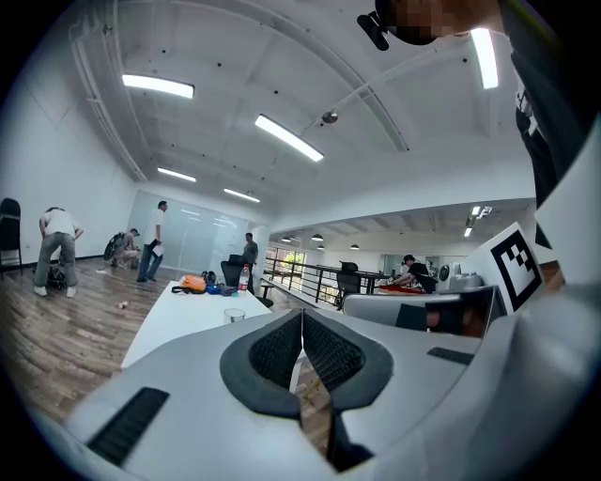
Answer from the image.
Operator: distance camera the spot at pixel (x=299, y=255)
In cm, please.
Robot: 583.1 cm
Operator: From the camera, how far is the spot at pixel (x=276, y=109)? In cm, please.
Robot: 214.2 cm
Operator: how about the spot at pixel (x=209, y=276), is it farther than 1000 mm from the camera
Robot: Yes
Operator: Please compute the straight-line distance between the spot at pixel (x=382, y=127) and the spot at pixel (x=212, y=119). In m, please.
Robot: 3.618 m
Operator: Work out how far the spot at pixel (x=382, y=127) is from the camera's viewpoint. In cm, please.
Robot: 191.5 cm
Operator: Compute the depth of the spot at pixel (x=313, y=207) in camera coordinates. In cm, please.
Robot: 425.1 cm
